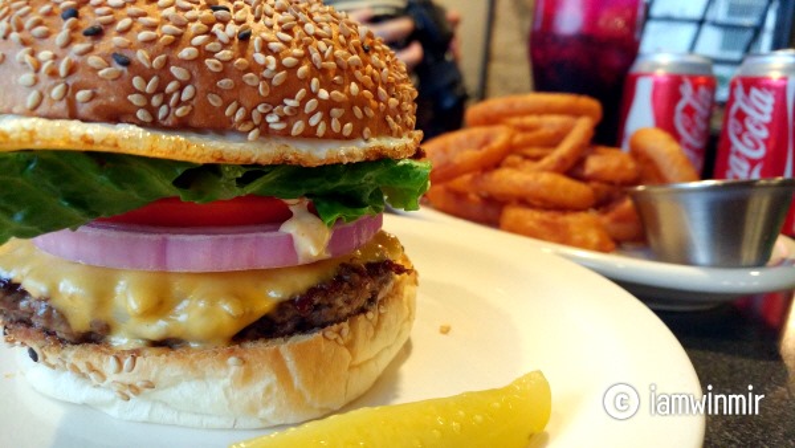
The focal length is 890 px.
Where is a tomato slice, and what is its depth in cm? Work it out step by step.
Position in the image: (207, 212)
Endpoints: (98, 219), (289, 210)
Size in the image = sqrt((289 - 98)^2 + (219 - 210)^2) = 191 px
Real size ≈ 5.5 cm
Depth = focal length * real size / size in the image = 890 * 5.5 / 191 = 25.6 cm
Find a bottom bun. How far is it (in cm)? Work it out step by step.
Position in the image: (229, 371)
Endpoints: (35, 387), (400, 347)
Size in the image = sqrt((400 - 35)^2 + (387 - 347)^2) = 367 px
Real size ≈ 10.7 cm
Depth = focal length * real size / size in the image = 890 * 10.7 / 367 = 25.9 cm
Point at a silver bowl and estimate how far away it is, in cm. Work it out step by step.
Position in the image: (714, 220)
Endpoints: (643, 223), (786, 215)
Size in the image = sqrt((786 - 643)^2 + (223 - 215)^2) = 143 px
Real size ≈ 6.0 cm
Depth = focal length * real size / size in the image = 890 * 6.0 / 143 = 37.3 cm
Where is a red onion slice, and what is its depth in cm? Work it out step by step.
Position in the image: (195, 247)
Endpoints: (39, 247), (378, 231)
Size in the image = sqrt((378 - 39)^2 + (247 - 231)^2) = 339 px
Real size ≈ 9.7 cm
Depth = focal length * real size / size in the image = 890 * 9.7 / 339 = 25.5 cm
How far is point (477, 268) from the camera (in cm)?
36.4
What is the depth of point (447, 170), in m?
0.44
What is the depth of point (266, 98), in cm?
24.3
